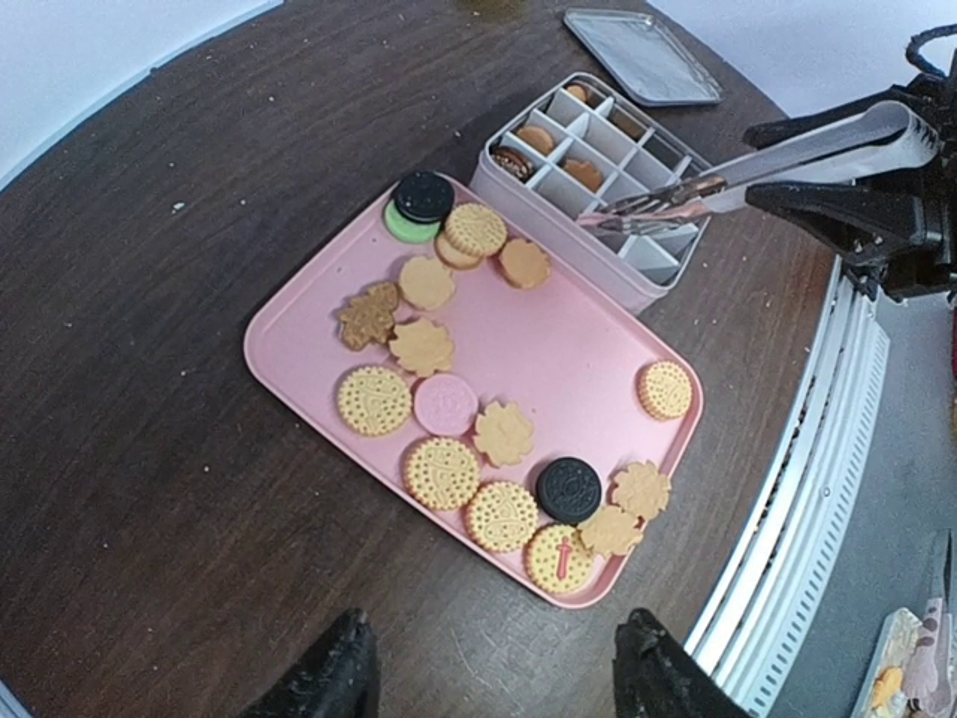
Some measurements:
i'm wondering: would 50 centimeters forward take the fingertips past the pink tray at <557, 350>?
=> Yes
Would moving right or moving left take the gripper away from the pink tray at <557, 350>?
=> left
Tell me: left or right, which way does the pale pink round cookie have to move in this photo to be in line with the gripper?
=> right
